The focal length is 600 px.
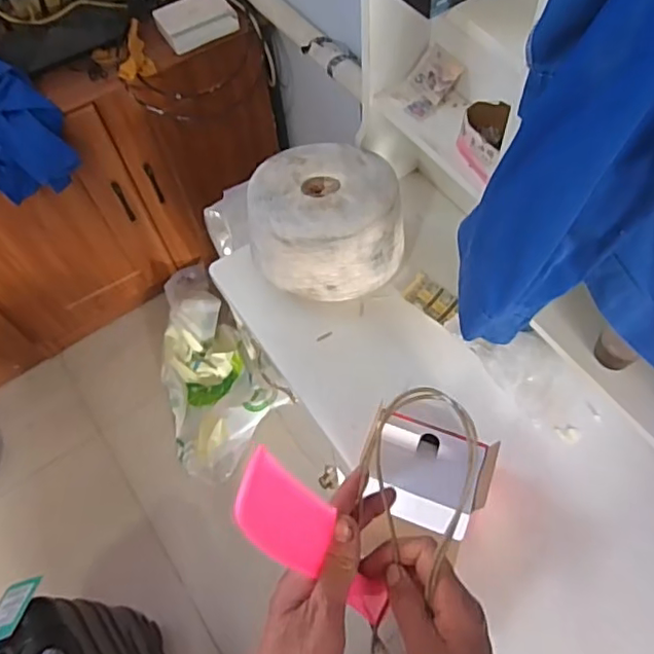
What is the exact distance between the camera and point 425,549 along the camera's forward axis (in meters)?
0.439

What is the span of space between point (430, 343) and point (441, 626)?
0.430 m

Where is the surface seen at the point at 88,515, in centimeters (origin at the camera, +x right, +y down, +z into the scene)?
(-57.7, 44.7, 158.4)

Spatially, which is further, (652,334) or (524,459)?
(524,459)

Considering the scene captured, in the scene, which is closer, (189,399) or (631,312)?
(631,312)

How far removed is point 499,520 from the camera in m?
0.713

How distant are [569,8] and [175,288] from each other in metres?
1.246

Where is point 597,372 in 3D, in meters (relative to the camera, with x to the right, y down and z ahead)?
(0.314, 0.048, 0.679)

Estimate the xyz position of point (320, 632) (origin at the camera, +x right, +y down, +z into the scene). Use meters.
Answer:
(-0.002, 0.176, 0.377)

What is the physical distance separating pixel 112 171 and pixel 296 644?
1110 mm

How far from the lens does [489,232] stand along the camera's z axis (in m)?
0.574

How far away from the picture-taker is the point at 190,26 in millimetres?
1107

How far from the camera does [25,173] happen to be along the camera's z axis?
1.116 meters

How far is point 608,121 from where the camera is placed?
41.7 cm

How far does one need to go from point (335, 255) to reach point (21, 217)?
784mm

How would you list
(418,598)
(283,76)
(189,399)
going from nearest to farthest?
1. (418,598)
2. (283,76)
3. (189,399)

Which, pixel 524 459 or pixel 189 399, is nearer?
pixel 524 459

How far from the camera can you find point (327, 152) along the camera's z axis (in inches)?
31.41

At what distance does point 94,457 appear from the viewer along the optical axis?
161.0cm

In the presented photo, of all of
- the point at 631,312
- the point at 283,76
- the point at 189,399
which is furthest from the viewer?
the point at 189,399

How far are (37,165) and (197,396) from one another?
650mm

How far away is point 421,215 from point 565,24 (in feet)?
1.621

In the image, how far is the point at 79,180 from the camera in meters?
1.228
